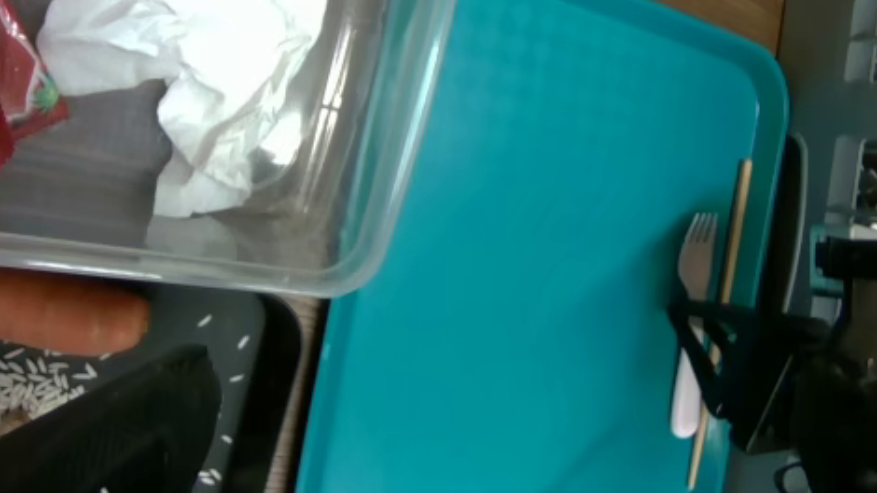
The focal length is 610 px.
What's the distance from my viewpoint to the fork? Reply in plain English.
The estimated depth of the fork from the camera is 16.7in.
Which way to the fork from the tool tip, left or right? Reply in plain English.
To bring the tool in line with the fork, nudge it right.
